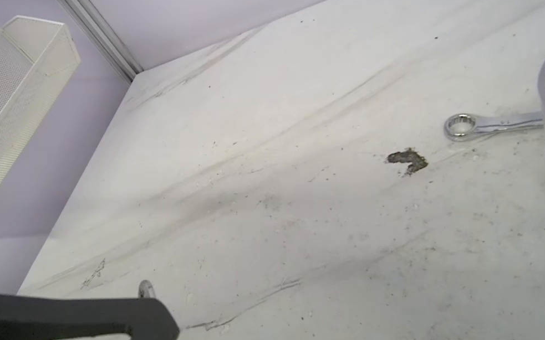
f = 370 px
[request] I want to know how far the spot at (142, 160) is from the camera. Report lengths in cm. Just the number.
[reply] 54.7
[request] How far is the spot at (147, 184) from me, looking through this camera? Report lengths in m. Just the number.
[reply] 0.502
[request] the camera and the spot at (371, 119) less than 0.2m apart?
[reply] no
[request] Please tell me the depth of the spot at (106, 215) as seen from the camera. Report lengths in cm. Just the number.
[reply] 50.5
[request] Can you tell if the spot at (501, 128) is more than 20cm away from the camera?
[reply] yes
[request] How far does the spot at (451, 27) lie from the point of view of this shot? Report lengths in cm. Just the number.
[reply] 42.3
